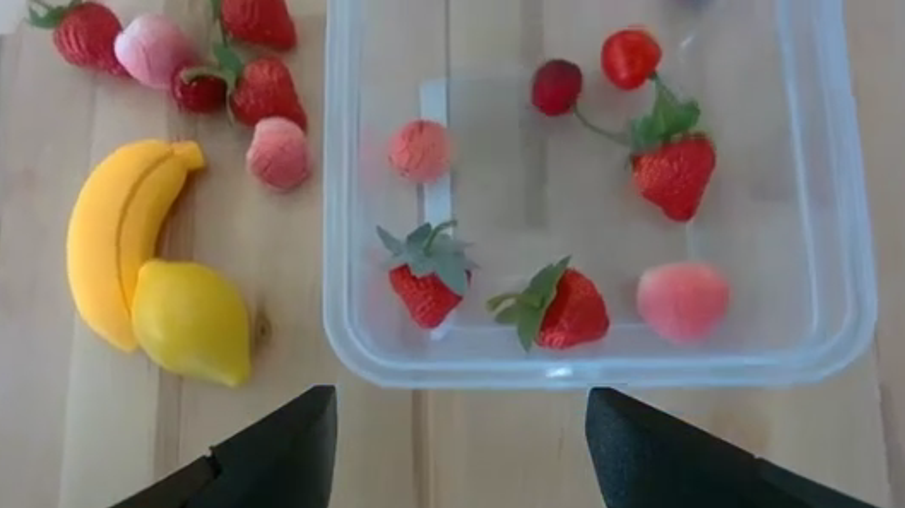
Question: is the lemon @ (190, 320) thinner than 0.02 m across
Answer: No.

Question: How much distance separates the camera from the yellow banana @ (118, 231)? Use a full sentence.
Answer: The distance between the camera and the yellow banana @ (118, 231) comes out to 0.233 m.

